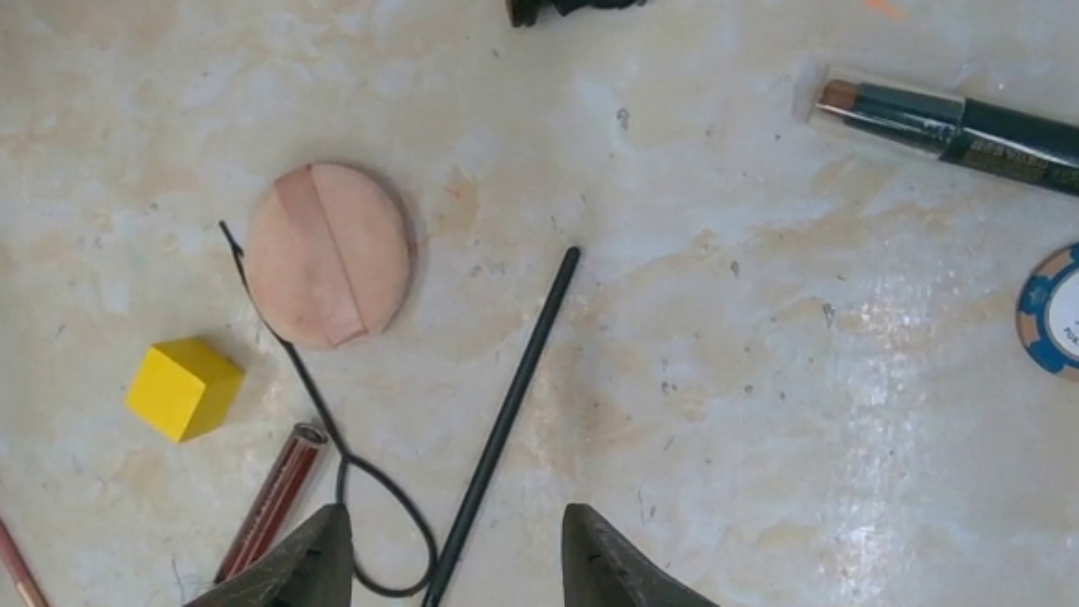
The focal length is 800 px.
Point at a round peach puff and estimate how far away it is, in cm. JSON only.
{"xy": [328, 254], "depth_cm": 25.9}
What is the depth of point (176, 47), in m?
0.27
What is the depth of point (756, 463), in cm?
25.0
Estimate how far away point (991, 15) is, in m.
0.21
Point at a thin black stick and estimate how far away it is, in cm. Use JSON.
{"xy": [493, 454], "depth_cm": 26.8}
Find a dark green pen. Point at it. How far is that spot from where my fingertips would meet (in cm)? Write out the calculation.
Where the fingertips would meet: at (456, 517), depth ≈ 14.9 cm
Dark green pen: at (1044, 152), depth ≈ 20.3 cm
Forward = object depth − fingertip depth = 20.3 − 14.9 = 5.4 cm
Right of the fingertips ≈ 14.9 cm
Down from the fingertips ≈ -8.6 cm
Total distance = √(forward² + right² + down²) = √(5.4² + 14.9² + (-8.6)²) = 18.0 cm
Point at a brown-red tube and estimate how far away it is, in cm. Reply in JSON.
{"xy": [271, 500], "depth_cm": 28.6}
